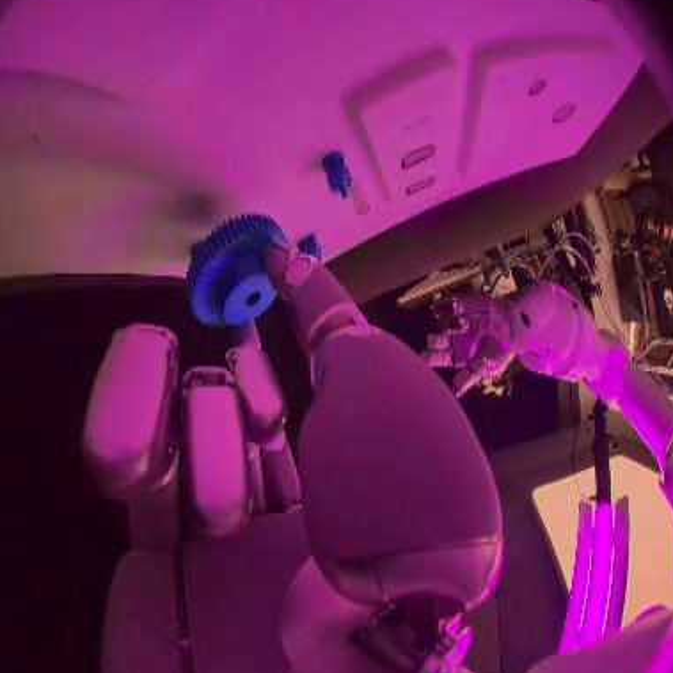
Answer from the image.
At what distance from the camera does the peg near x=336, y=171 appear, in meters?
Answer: I'd say 0.126 meters.
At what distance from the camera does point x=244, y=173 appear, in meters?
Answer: I'd say 0.111 meters.
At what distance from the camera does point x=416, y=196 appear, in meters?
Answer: I'd say 0.201 meters.
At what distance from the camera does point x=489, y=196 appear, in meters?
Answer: I'd say 0.241 meters.
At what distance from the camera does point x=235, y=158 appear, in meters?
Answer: I'd say 0.099 meters.
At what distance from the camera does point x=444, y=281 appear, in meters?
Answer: I'd say 1.488 meters.
